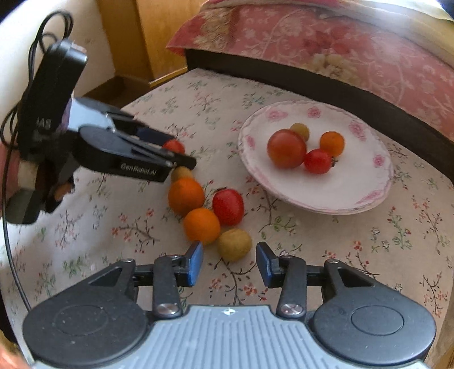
Query: Judging by the image, how wide do you think the small red tomato at (227, 200) is? Round it.
Result: 3 cm
Query: Which one is farther, camera-wise: the pink floral cover at (352, 51) or the small red tomato at (227, 200)?
A: the pink floral cover
B: the small red tomato
Result: A
Query: Measure the small red tomato at (227, 200) to the white floral plate at (357, 185), straight line.
A: 30 cm
B: 3 cm
C: 7 cm
D: 14 cm
Result: D
